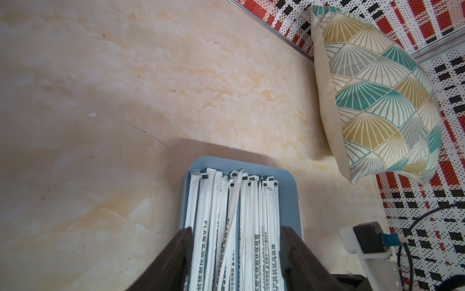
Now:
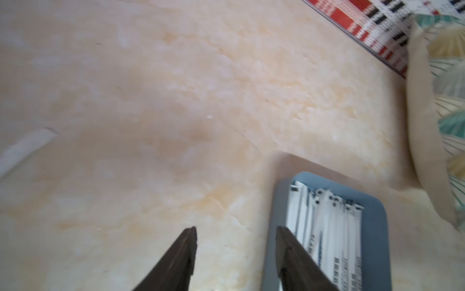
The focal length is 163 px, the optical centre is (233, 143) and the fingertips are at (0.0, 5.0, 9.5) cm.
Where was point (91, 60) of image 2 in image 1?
out of view
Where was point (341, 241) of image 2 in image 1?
[259, 218]
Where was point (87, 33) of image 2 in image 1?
out of view
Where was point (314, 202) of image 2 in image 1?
[229, 185]
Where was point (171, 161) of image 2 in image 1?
[32, 176]
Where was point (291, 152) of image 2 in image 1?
[207, 141]
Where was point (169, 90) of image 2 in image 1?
[22, 86]
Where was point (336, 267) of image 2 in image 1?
[257, 243]
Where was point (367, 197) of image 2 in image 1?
[279, 171]
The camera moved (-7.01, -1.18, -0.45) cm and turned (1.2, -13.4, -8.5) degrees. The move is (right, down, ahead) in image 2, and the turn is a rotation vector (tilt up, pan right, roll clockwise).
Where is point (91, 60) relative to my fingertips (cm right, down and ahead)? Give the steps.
In image 1: out of view, so can't triangulate
Depth by eye ≈ 17.2 cm
Right of the camera ≈ -15.1 cm
Down from the camera ≈ -8.2 cm
From the fingertips = (right, down, depth) - fingertips = (-15.1, -8.2, 17.2) - (0.0, 5.0, 9.5) = (-15.1, -13.2, 7.7) cm
Would the fingertips close on that exact spot? no
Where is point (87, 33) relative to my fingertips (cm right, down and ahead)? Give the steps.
In image 1: out of view, so can't triangulate
Depth by eye ≈ 17.6 cm
Right of the camera ≈ -15.9 cm
Down from the camera ≈ -11.1 cm
From the fingertips = (right, down, depth) - fingertips = (-15.9, -11.1, 17.6) - (0.0, 5.0, 9.5) = (-15.9, -16.1, 8.1) cm
Would the fingertips close on that exact spot? no
